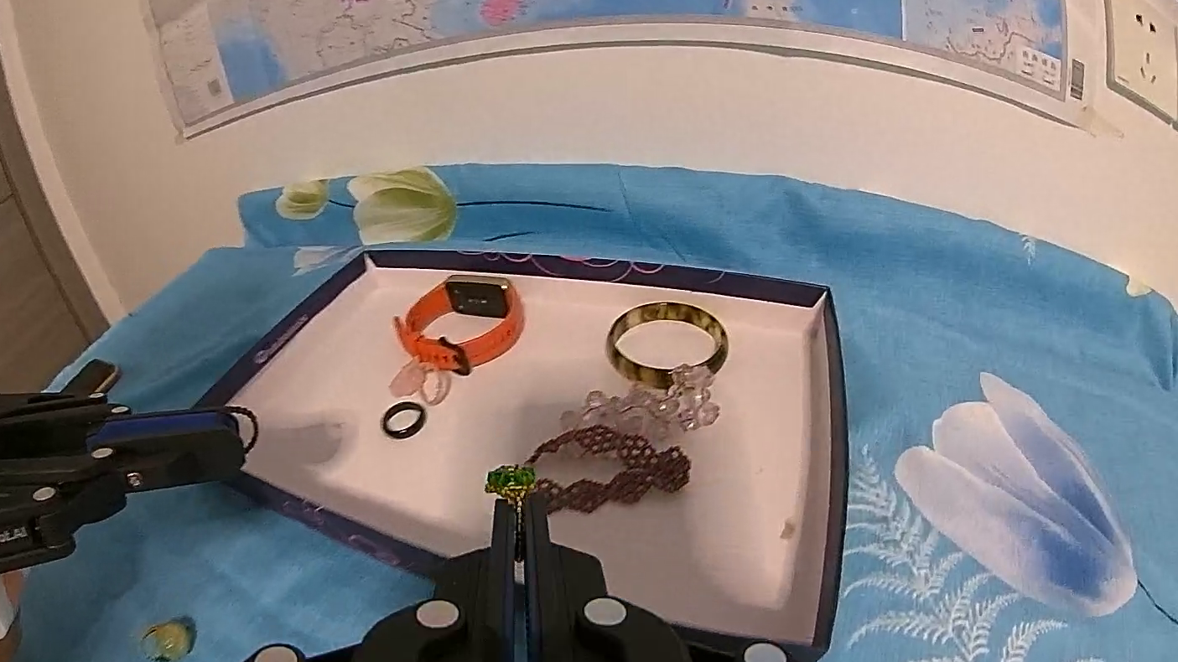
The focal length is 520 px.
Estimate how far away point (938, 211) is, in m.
0.24
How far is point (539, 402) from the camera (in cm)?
24.1
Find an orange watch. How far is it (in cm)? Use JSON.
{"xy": [480, 297], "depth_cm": 29.3}
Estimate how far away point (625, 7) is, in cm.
26.8
